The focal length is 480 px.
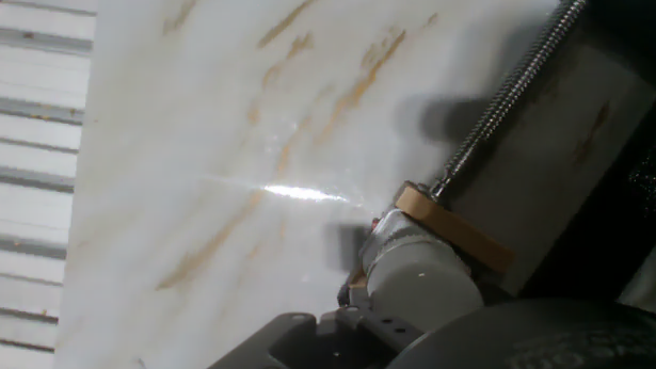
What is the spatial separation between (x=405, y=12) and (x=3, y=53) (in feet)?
0.854

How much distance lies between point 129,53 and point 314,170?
0.139m

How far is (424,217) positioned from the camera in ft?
0.869

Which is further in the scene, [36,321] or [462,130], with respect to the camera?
[36,321]

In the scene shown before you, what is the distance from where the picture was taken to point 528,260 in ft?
0.991

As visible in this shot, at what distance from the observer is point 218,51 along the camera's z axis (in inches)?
12.17

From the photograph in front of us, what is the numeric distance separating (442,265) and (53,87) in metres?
0.271

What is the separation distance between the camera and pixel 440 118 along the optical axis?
303 mm

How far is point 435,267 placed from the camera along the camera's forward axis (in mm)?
195

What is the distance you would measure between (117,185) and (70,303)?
8.5cm

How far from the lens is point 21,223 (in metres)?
0.323

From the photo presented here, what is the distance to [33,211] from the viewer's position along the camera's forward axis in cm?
32.2

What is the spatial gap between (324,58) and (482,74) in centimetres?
9.9

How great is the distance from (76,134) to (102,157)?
0.023 m

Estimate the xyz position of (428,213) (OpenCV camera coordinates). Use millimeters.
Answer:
(55, 16, 265)

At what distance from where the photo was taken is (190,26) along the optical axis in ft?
1.016

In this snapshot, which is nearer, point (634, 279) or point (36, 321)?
point (634, 279)

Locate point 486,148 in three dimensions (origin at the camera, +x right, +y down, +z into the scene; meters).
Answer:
(0.100, -0.022, 0.300)

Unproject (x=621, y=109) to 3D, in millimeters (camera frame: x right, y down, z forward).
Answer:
(175, -45, 285)

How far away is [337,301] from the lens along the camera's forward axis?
1.025 feet

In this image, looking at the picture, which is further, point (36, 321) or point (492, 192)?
point (36, 321)
